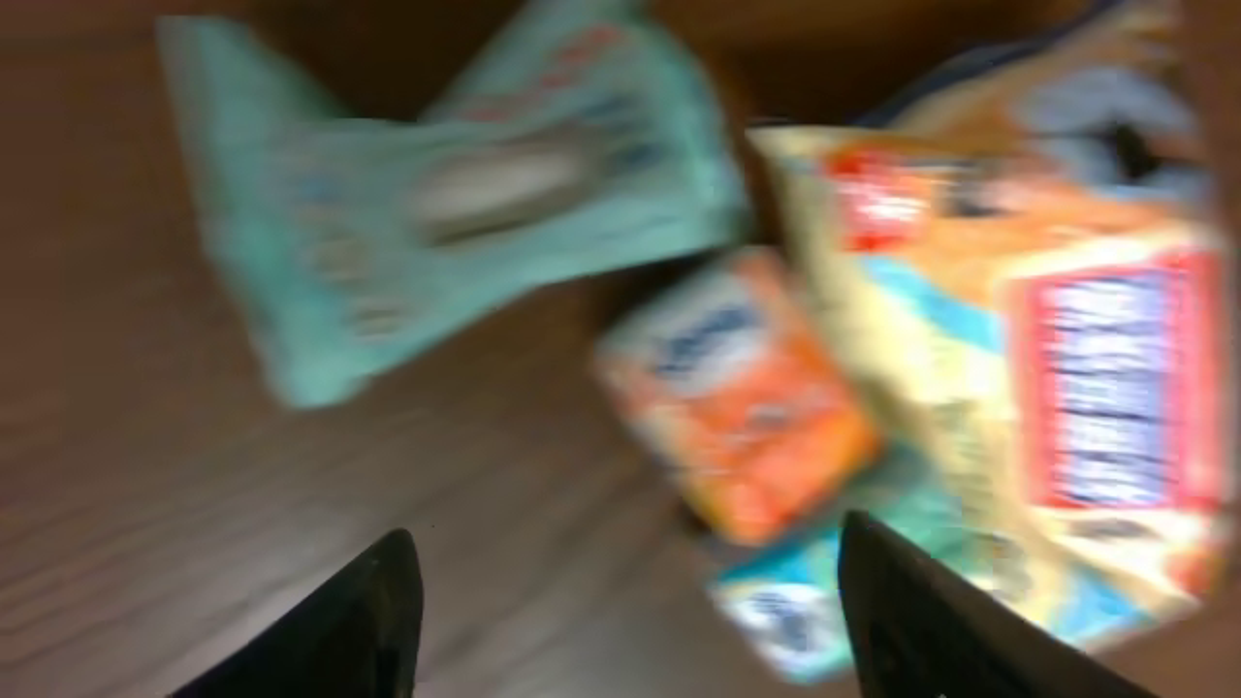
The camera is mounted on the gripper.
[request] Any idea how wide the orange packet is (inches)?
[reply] roughly 2.2 in
